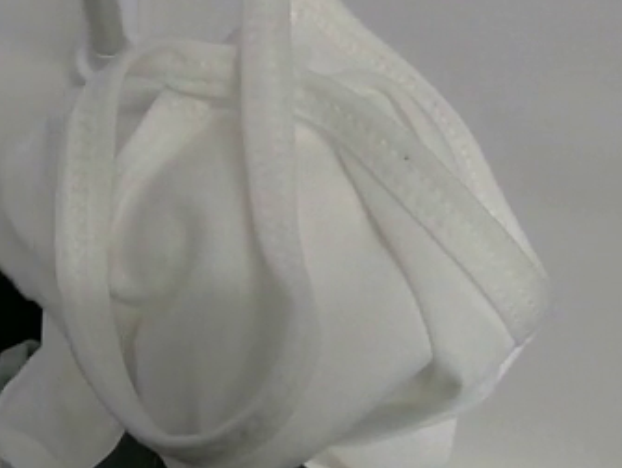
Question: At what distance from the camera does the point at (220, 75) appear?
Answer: Somewhere near 12.8 cm.

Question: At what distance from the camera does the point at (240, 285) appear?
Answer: Somewhere near 10.4 cm.

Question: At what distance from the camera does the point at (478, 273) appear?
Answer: Somewhere near 11.2 cm.

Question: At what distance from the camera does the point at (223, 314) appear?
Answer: Somewhere near 10.3 cm.

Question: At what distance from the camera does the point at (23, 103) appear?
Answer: Somewhere near 54.7 cm.

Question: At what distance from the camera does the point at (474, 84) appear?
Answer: Somewhere near 59.1 cm.

